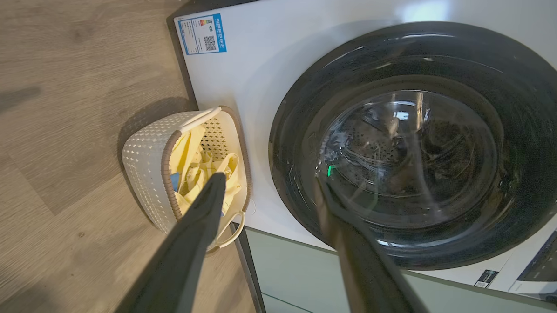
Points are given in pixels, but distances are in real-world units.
* **Euclidean distance pixel [203, 55] to pixel [196, 64]:** 3 cm
* **pixel [203, 55] camera range:** 48 cm
* **pixel [171, 136] camera depth:** 35 cm
* **camera range to pixel [196, 64]:** 50 cm
* **depth margin pixel [315, 78] over pixel [458, 25]:** 10 cm
